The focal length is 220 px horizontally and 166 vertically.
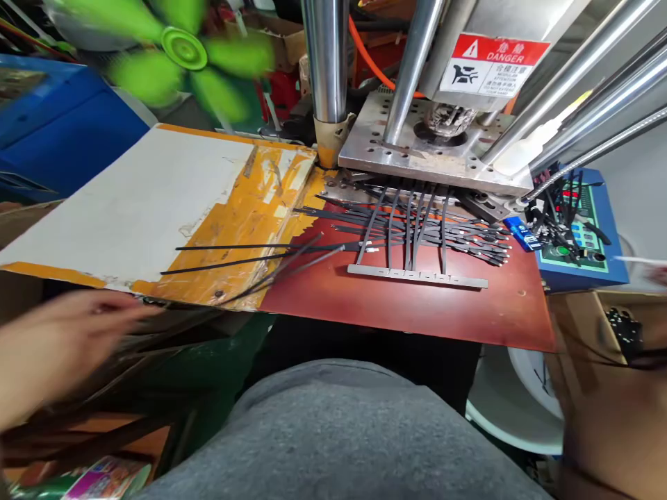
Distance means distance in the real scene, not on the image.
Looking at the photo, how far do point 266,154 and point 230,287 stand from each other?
33.3cm

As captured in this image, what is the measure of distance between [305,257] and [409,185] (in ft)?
0.803

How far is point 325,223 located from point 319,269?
0.106m

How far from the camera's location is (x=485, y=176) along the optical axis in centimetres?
27.7

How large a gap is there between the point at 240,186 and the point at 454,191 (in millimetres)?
392

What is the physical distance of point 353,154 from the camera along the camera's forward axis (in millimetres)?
300

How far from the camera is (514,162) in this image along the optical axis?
0.259 meters

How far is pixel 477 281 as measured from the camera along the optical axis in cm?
29.6

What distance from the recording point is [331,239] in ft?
1.162

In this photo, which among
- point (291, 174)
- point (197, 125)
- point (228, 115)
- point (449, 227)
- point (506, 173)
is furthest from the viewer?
point (197, 125)

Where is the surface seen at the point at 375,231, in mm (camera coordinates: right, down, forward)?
(72, -42, 359)

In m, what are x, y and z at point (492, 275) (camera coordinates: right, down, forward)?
(0.258, 0.056, 0.320)

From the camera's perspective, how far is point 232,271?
1.086ft

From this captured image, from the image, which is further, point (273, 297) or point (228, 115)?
point (228, 115)

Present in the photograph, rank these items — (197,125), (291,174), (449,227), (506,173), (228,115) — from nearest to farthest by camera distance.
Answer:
(506,173)
(449,227)
(291,174)
(228,115)
(197,125)

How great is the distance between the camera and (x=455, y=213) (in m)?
0.381

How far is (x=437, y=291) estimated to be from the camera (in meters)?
0.314

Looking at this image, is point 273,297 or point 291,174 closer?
point 273,297

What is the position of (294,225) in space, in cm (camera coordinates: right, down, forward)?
(-6.3, -5.3, 37.1)

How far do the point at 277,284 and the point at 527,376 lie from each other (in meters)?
0.782

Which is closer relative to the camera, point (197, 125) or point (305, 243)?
point (305, 243)

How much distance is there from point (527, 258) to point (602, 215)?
354 millimetres

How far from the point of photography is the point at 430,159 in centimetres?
29.0
